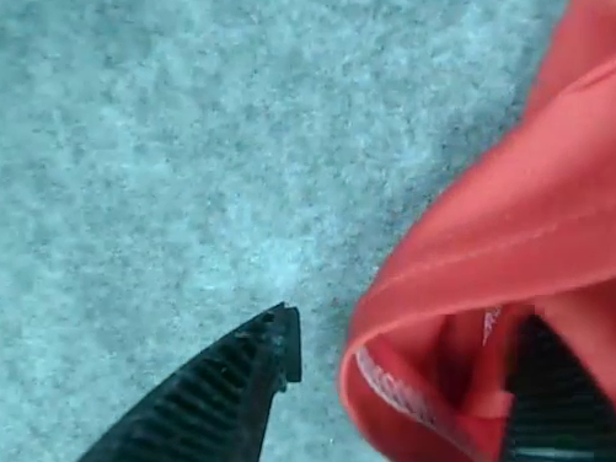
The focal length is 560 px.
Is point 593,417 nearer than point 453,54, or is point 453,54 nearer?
point 593,417

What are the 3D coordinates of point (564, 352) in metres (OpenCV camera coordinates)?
(0.050, 0.024, 0.107)

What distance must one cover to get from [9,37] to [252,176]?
0.201 ft

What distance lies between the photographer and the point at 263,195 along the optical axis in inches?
5.52

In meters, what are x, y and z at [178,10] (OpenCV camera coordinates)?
(-0.028, -0.047, 0.123)

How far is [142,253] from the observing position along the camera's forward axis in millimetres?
151

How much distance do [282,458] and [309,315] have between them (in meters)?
0.057

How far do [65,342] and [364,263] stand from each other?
91mm

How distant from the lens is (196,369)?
0.107m

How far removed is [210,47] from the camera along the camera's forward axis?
0.126 meters

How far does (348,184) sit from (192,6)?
5.2 cm

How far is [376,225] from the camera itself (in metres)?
0.141

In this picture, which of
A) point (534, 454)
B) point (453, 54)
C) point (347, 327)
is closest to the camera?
point (534, 454)

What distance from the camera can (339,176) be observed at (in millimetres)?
136

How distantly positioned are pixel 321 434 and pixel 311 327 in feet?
0.134

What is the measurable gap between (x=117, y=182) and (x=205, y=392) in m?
0.065

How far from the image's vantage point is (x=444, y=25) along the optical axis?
120 millimetres

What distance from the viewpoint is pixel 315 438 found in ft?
0.575

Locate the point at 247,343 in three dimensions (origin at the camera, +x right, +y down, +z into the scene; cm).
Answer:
(-1.3, 2.4, 11.8)

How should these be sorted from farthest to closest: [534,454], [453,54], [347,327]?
[347,327] > [453,54] > [534,454]

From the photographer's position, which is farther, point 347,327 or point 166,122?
point 347,327

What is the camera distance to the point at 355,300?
5.96 inches

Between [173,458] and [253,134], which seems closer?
[173,458]
